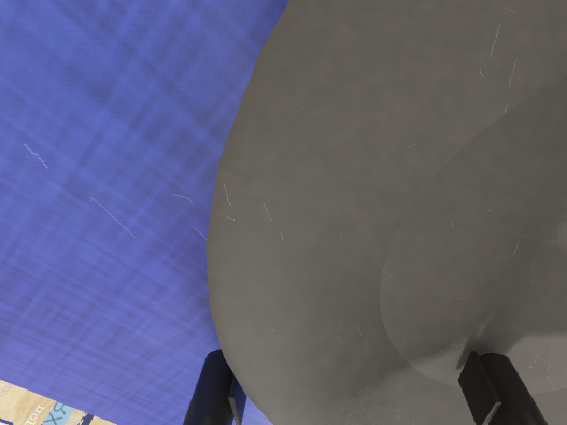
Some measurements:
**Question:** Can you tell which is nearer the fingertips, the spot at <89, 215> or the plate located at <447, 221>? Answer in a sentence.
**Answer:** Pretty sure it's the plate located at <447, 221>.

